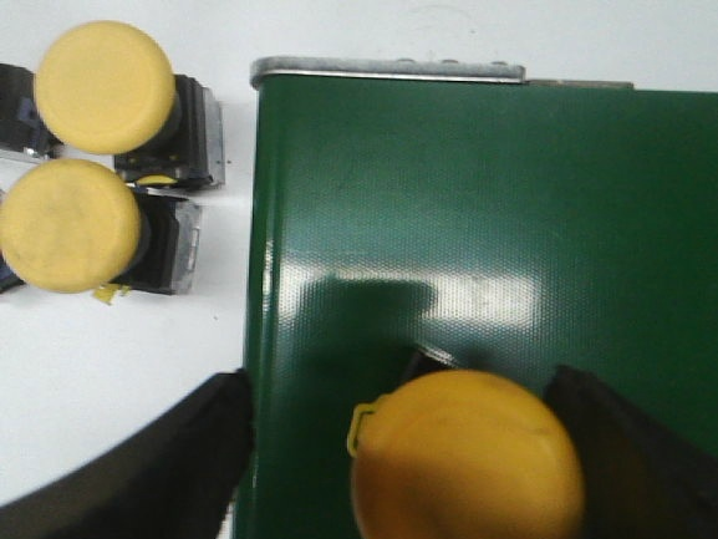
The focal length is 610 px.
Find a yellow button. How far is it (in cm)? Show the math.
Location: (70, 218)
Endpoints: (70, 159), (70, 291)
Span in pixels = 291 - 159 = 132 px
Actual span ≈ 3.6 cm
Depth = focal length * actual span / span in pixels = 610 * 3.6 / 132 = 16.6 cm
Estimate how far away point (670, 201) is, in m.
0.177
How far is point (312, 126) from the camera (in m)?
0.176
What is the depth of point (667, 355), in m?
0.175
